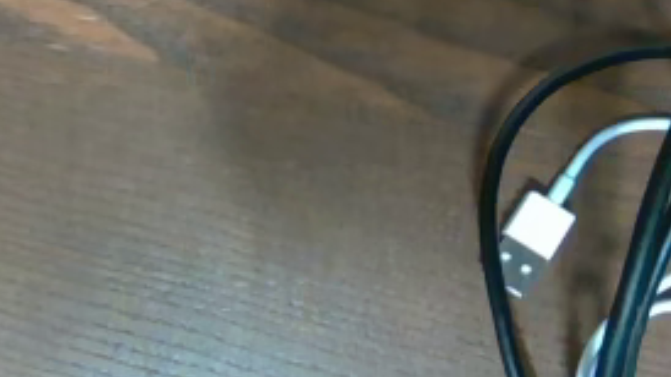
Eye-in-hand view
Input: What's the depth of the surface at <351, 138> in this frame? Measure in cm. Leave out the unit.
Output: 22.8
Input: Estimate how far from the lens the surface at <221, 331> is. Measure in cm. Leave out the unit.
Output: 22.5
Input: Find the depth of the surface at <351, 226>. Measure in cm. Leave out the unit.
Output: 22.6
Input: Estimate the distance between the camera and the surface at <155, 35>. Measure in cm. Leave out the unit.
Output: 22.9
Input: Need depth of the surface at <566, 365> from the camera. Measure in cm. Leave out the unit.
Output: 22.5
Input: Checking: how far is the surface at <287, 99> from my camera right now? Measure in cm. Leave out the unit.
Output: 22.8
Input: Depth estimate for the surface at <417, 96>, please. Measure in cm. Leave out the unit.
Output: 22.8
